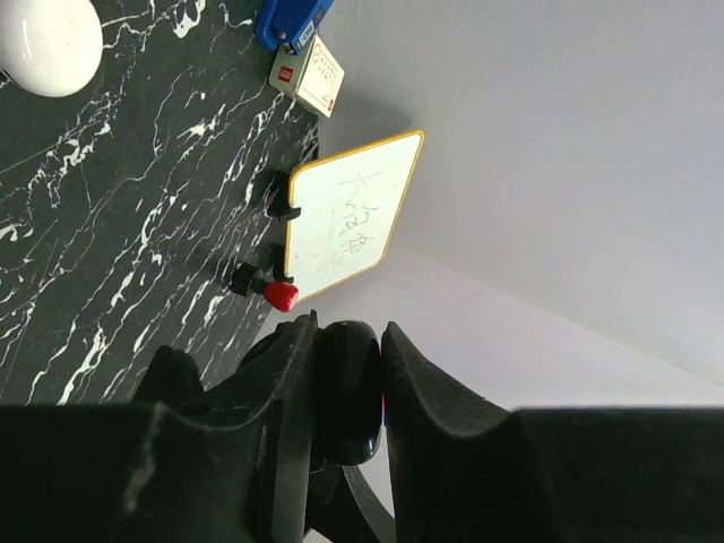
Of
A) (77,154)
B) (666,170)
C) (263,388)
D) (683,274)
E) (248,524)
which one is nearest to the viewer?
(248,524)

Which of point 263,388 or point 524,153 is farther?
point 524,153

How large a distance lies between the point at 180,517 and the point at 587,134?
576 millimetres

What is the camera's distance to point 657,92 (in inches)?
17.03

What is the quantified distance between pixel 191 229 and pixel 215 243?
6.0cm

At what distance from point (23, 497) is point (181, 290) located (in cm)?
41.6

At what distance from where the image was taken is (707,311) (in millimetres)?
674

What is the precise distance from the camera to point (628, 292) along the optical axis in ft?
2.345

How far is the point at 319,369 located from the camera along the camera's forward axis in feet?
0.435

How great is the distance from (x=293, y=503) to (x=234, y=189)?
0.384 metres

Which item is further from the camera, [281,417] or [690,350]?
[690,350]

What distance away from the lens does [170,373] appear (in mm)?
125

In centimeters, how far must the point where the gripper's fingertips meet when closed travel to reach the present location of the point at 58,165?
19.1

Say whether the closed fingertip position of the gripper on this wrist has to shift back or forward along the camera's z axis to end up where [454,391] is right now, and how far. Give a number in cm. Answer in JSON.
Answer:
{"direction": "back", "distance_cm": 6.3}

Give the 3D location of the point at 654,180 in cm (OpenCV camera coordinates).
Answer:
(35.8, -11.2, 52.1)

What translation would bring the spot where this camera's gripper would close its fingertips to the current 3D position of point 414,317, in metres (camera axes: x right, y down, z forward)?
(0.115, 0.061, 0.678)

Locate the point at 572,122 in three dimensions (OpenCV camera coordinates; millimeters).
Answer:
(251, -174, 502)

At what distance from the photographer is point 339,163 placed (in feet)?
1.795

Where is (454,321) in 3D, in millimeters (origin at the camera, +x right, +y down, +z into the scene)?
(188, 89, 831)

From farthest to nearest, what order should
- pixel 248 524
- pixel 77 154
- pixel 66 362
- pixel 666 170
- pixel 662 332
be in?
1. pixel 662 332
2. pixel 666 170
3. pixel 66 362
4. pixel 77 154
5. pixel 248 524

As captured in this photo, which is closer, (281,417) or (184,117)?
(281,417)

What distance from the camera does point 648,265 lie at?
25.40 inches

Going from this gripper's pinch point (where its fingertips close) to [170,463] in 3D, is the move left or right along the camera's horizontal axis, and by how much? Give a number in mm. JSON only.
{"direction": "left", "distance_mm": 16}

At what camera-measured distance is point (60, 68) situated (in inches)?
7.44

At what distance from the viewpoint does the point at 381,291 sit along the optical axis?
84.6cm

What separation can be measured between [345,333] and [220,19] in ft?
0.924

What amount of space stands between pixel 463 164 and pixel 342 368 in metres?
0.557
